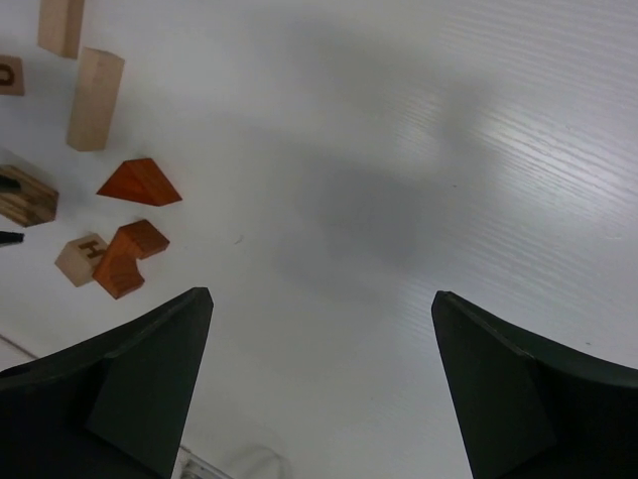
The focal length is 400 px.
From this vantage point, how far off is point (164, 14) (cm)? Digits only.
27.9

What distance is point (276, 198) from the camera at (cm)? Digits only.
29.0

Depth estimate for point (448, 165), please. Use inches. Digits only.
9.7

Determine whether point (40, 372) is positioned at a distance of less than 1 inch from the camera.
No

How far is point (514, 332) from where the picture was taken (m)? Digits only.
0.099

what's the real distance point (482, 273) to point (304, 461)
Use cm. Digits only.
23.2

